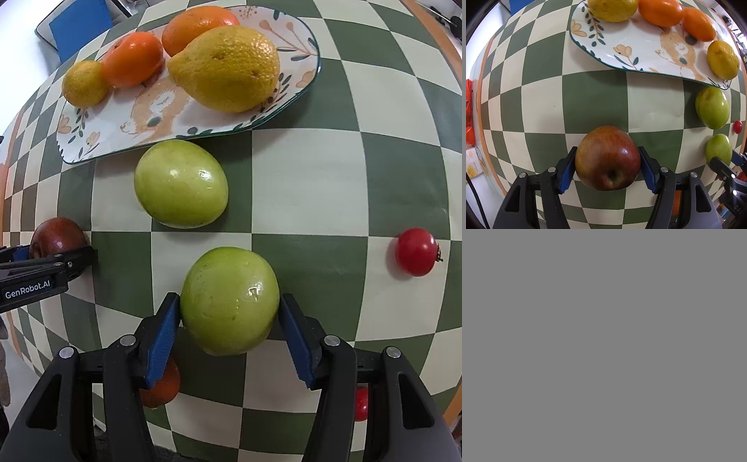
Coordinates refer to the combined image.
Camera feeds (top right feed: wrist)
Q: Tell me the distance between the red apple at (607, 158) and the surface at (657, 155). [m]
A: 0.088 m
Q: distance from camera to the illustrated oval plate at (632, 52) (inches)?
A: 4.0 in
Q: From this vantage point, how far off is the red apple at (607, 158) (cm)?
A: 6.9 cm
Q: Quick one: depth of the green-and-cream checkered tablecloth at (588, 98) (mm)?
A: 120 mm
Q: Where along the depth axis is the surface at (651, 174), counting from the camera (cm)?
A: 6.6 cm
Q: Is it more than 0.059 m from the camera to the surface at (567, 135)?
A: Yep
